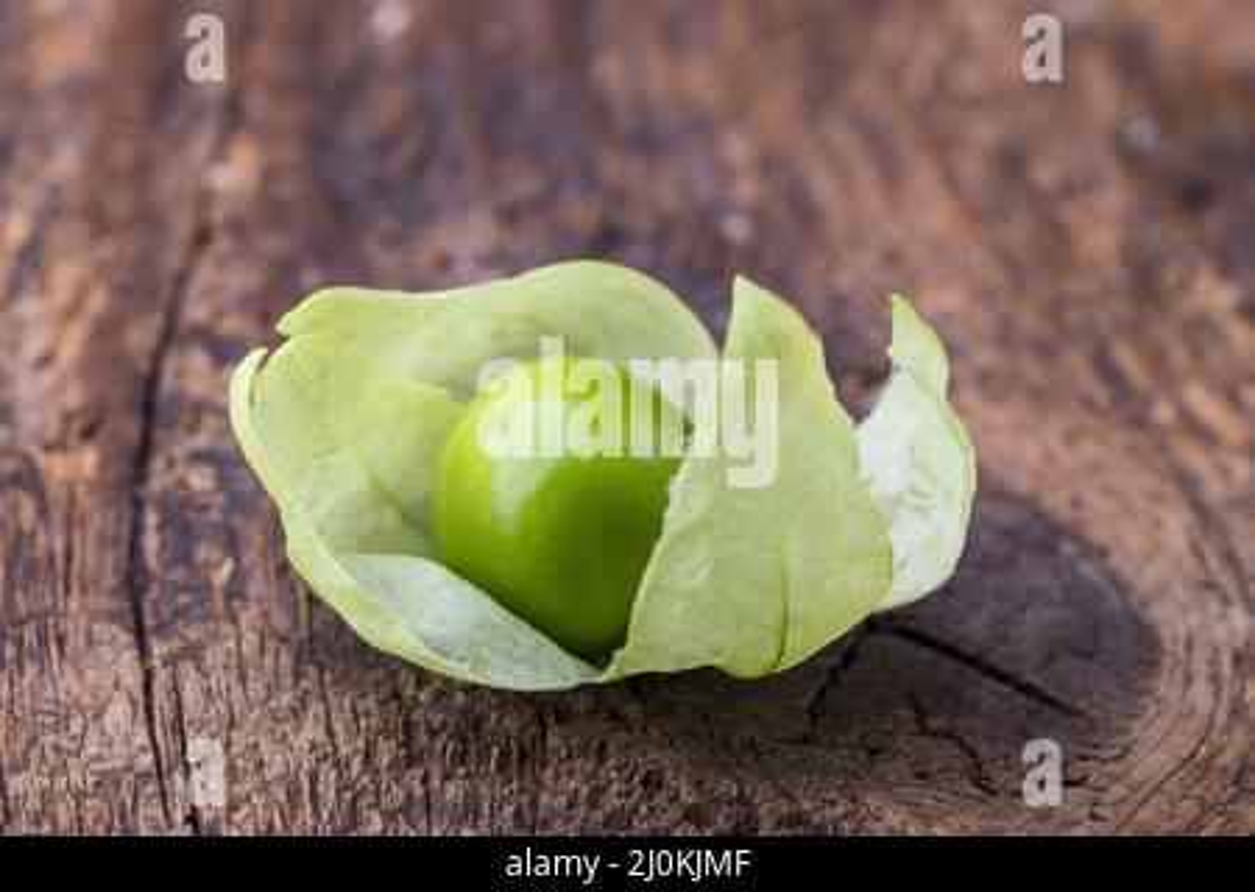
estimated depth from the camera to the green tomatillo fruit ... 10.4 in
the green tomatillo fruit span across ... 0.9 in
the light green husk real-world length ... 2.3 in
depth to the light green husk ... 9.9 in
